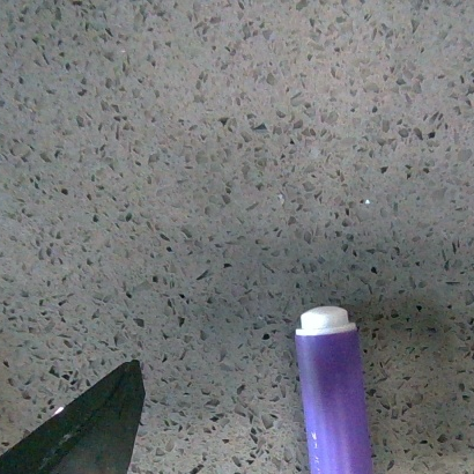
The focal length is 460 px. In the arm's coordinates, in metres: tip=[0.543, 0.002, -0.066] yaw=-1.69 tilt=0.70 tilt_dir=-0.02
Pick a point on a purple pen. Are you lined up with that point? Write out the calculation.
Purple pen: at (328, 349)
Spot straight below the gripper: (320, 379)
Offset right in the picture: about 0.002 m
Offset up in the picture: about 0.007 m
Picture right, in the arm's axes = (cos(yaw), sin(yaw)) = (cos(-1.69), sin(-1.69)) = (-0.119, -0.993)
Picture up, in the arm's axes = (-sin(yaw), cos(yaw)) = (0.993, -0.119)
Move = offset right * picture right + offset up * picture up = 0.002 * (-0.119, -0.993) + 0.007 * (0.993, -0.119) = (0.007, -0.003) m
Target = tip + move = (0.543, 0.002) + (0.007, -0.003) = (0.550, -0.001) m
Length of the move = sqrt(0.007^2 + (-0.003)^2) = 0.008 m
Lined up (within 0.02 m)? 0.008 < 0.02, so yes
